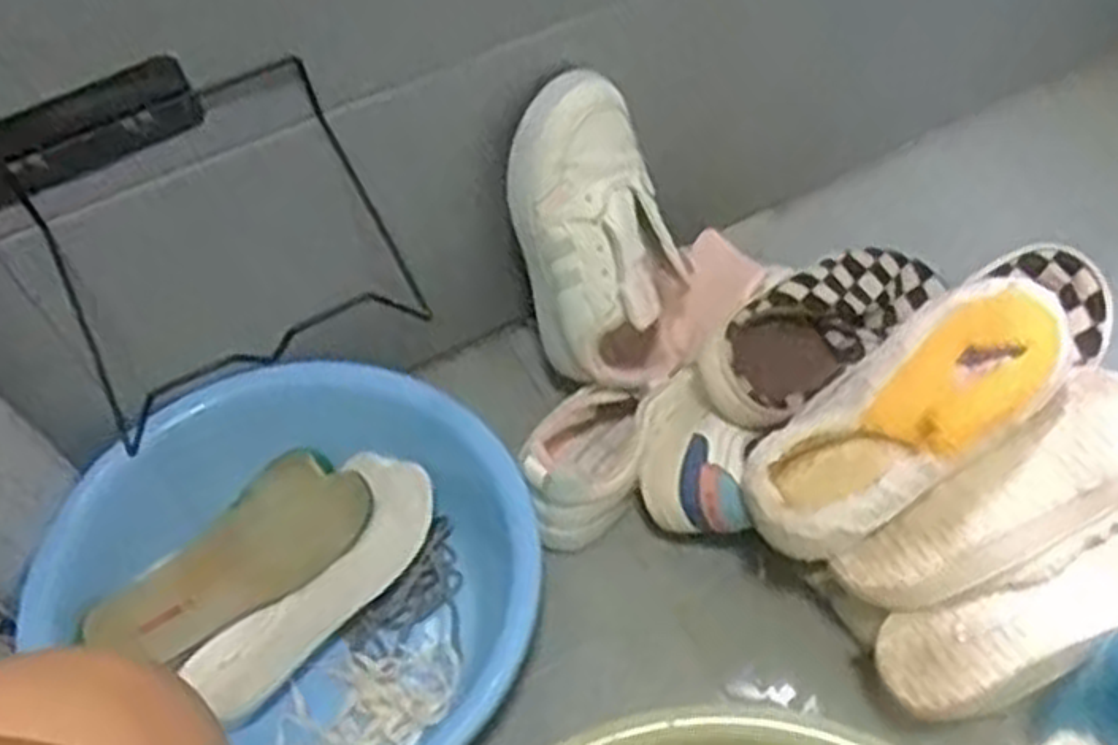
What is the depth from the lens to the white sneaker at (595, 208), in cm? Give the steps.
Edges: (559, 76), (634, 388)
Actual span across the view ≈ 22.8 cm
Span in the image = sqrt((634 - 559)^2 + (388 - 76)^2) = 321 px
Focal length ≈ 1130 px
Distance = focal length * actual span / span in the image = 1130 * 22.8 / 321 = 80.3 cm
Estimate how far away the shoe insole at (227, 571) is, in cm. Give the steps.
Edges: (129, 654), (354, 471)
Actual span across the view ≈ 21.0 cm
Span in the image = sqrt((354 - 129)^2 + (654 - 471)^2) = 290 px
Distance = focal length * actual span / span in the image = 1130 * 21.0 / 290 = 81.8 cm
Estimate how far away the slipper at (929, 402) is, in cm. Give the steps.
Edges: (759, 533), (1058, 298)
Actual span across the view ≈ 24.8 cm
Span in the image = sqrt((1058 - 759)^2 + (533 - 298)^2) = 380 px
Distance = focal length * actual span / span in the image = 1130 * 24.8 / 380 = 73.7 cm
